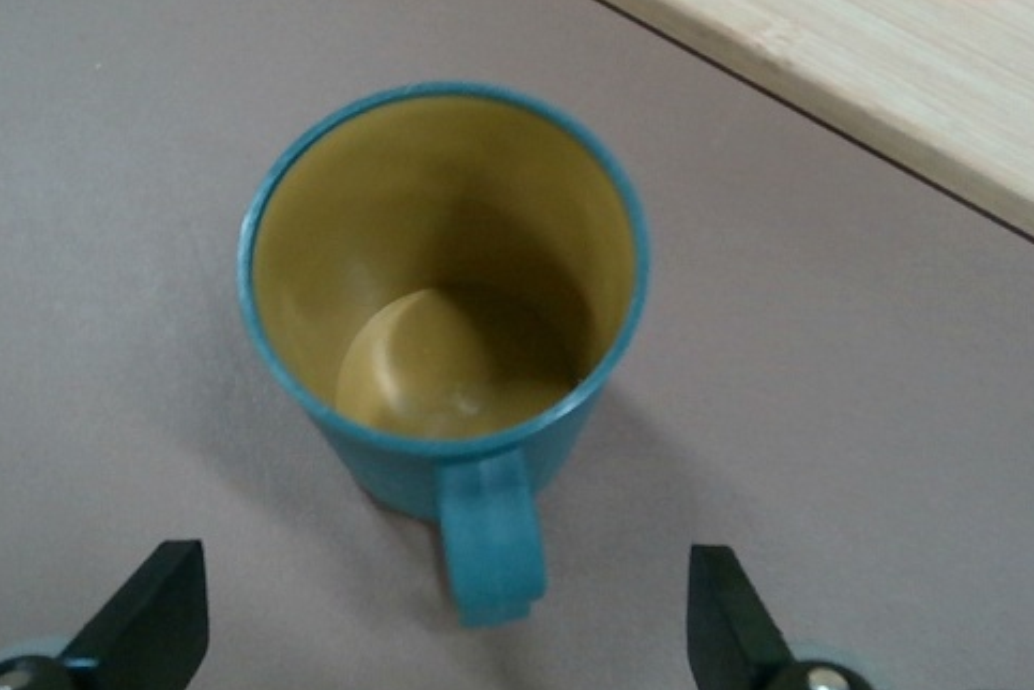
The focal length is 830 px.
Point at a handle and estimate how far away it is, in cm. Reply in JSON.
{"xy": [489, 526], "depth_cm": 15.2}
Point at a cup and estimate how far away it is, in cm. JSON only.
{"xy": [442, 268], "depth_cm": 25.4}
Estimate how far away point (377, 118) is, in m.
0.18
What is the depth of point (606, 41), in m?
0.32
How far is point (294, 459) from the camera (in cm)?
24.3
